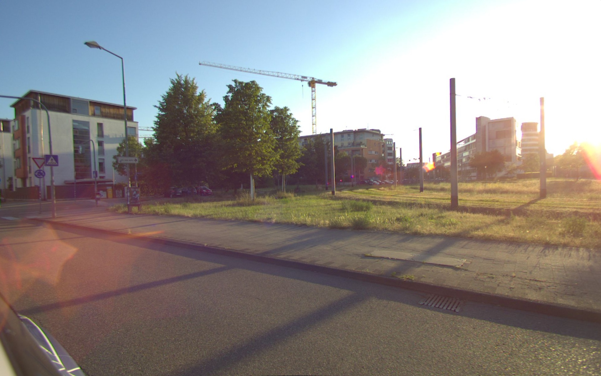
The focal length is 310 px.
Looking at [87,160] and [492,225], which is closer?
[492,225]

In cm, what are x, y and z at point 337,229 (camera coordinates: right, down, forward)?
(123, 120, 907)

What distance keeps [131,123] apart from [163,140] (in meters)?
34.2

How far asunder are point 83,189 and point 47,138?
10456 mm

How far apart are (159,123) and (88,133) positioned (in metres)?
32.2

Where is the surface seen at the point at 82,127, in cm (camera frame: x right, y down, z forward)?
(-3292, -886, 4813)

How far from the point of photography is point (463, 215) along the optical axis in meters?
13.2

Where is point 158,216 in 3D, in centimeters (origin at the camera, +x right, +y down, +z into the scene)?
(-660, 139, 1499)

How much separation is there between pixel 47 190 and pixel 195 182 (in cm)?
2688

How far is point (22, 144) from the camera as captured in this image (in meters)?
44.7

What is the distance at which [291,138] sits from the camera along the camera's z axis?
28.5m

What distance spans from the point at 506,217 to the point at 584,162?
7538cm

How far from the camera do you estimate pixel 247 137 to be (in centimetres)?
2003

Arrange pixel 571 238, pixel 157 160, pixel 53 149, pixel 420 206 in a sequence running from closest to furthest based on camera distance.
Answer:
pixel 571 238 < pixel 420 206 < pixel 157 160 < pixel 53 149

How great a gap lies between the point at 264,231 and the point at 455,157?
448 inches

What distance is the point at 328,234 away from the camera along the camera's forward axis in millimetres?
8441

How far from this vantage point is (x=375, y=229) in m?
8.71

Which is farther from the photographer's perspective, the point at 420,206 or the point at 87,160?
the point at 87,160

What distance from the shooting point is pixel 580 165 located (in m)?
66.5

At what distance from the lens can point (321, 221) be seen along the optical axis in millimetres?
10323

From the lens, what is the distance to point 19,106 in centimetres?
4907

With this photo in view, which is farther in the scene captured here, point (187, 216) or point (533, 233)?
point (187, 216)

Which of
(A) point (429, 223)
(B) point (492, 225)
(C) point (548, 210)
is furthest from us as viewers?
(C) point (548, 210)
